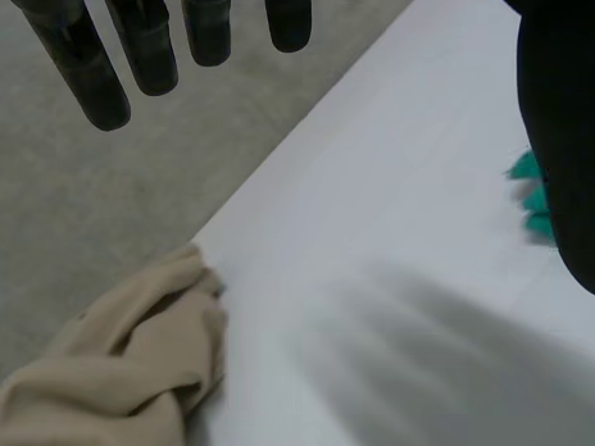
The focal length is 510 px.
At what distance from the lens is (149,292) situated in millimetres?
423

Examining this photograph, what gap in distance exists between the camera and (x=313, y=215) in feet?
1.539

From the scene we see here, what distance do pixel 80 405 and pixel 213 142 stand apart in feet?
1.524

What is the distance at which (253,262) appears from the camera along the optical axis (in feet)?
1.633

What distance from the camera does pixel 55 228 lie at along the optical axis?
0.670 meters

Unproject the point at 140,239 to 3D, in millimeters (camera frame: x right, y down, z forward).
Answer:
(-221, 23, 710)

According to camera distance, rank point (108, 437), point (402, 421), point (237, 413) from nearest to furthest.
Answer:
point (402, 421) < point (108, 437) < point (237, 413)

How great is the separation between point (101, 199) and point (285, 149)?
0.846 ft

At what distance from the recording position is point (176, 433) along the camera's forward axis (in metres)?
0.299

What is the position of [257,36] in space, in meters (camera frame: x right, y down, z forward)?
(-0.057, -0.262, 0.712)

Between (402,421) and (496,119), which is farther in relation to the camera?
(496,119)

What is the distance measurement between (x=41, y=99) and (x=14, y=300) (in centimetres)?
26.7

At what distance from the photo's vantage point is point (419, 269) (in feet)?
1.005

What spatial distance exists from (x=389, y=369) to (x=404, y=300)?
47mm

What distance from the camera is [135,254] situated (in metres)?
0.712

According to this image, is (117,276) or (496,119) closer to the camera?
(496,119)

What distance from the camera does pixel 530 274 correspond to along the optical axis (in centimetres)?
24.5

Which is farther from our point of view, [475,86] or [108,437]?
[475,86]

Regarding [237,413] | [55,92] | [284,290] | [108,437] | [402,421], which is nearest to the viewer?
[402,421]

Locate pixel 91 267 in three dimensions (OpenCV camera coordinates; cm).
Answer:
(-28.4, 6.1, 69.5)

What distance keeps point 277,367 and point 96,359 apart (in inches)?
4.69

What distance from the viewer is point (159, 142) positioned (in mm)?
695

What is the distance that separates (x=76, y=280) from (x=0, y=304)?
0.098 m
